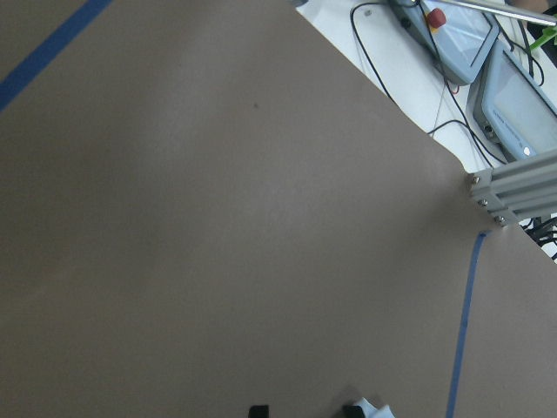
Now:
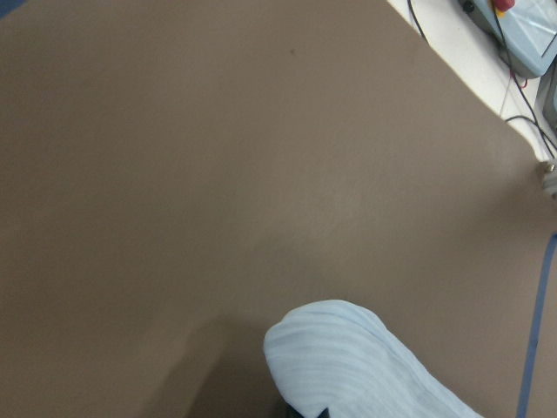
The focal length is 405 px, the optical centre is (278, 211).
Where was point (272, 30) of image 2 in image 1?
[241, 88]
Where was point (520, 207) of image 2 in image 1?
[450, 214]
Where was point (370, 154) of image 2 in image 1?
[327, 186]
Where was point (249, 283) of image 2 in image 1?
[239, 307]
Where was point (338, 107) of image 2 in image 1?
[300, 149]
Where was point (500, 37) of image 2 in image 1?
[434, 51]
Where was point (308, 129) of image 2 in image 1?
[276, 171]
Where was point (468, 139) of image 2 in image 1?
[407, 161]
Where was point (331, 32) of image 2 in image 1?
[289, 82]
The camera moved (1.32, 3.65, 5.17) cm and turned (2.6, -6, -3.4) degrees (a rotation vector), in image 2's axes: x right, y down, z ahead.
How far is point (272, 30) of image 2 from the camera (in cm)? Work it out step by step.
Same point in image 1: (241, 88)
Lens distortion: small
With the camera's turn undone = (241, 88) rotated by (-2.6, 6, 3.4) degrees = (290, 107)
Shift in y = 107 - 30 = 77 px
Pixels from centre = 107 - 211 = -104 px
Depth = (focal length · move down - pixels from centre · move ahead) / shift = (405 · 3.65 - (-104) · 5.17) / 77 = (1478.25 - (-537.68)) / 77 = 2015.93 / 77 = 26.2 cm
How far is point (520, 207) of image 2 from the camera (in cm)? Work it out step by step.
Same point in image 1: (450, 214)
Lens distortion: small
With the camera's turn undone = (450, 214) rotated by (-2.6, 6, 3.4) degrees = (502, 245)
Shift in y = 245 - 207 = 38 px
Pixels from centre = 245 - 211 = 34 px
Depth = (focal length · move down - pixels from centre · move ahead) / shift = (405 · 3.65 - 34 · 5.17) / 38 = (1478.25 - 175.78) / 38 = 1302.47 / 38 = 34.3 cm
